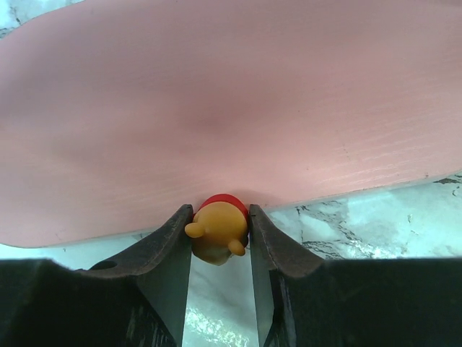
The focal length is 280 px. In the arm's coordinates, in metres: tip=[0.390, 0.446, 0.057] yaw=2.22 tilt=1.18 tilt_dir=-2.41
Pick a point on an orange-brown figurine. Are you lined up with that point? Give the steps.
Orange-brown figurine: at (217, 230)
Where the gripper would land if lowered straight down: (221, 212)
Offset right in the image ≈ 0.004 m
Offset up in the image ≈ -0.012 m
Image right, in the arm's axes = (cos(yaw), sin(yaw)) = (cos(2.22), sin(2.22)) = (-0.605, 0.797)
Image up, in the arm's axes = (-sin(yaw), cos(yaw)) = (-0.797, -0.605)
Move = offset right × image right + offset up × image up = 0.004 × (-0.605, 0.797) + (-0.012) × (-0.797, -0.605) = (0.007, 0.010) m
Target = tip + move = (0.390, 0.446) + (0.007, 0.010) = (0.397, 0.456) m
Length of the move = √(0.007² + 0.010²) = 0.012 m
Lined up (within 0.02 m)? 0.012 < 0.02, so yes
